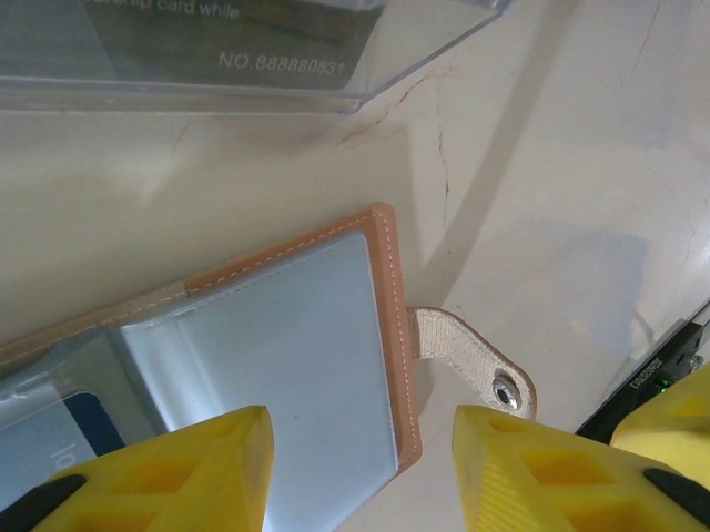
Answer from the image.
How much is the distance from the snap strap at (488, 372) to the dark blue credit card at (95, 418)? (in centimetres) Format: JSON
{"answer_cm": 9.7}
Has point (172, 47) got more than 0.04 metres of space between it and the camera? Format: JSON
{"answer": true}
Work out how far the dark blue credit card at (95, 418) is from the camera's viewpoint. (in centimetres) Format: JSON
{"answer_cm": 8.4}
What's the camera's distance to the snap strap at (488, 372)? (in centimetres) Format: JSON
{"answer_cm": 12.4}
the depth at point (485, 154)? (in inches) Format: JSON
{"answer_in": 5.8}
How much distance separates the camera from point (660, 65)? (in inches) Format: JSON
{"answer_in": 8.0}
